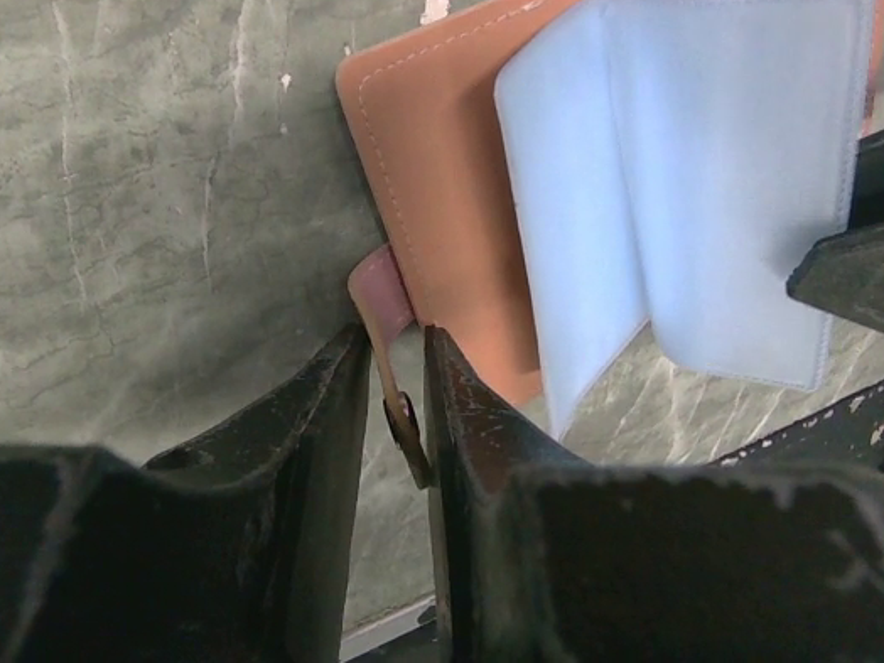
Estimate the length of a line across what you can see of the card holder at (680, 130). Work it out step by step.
Physical size ≈ 6.6 cm
Edges: (511, 185), (858, 125)
Apparent size = √((858 − 511)² + (185 − 125)²) = 352 px
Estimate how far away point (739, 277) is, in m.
0.151
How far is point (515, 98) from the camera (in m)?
0.129
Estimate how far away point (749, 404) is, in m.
0.252
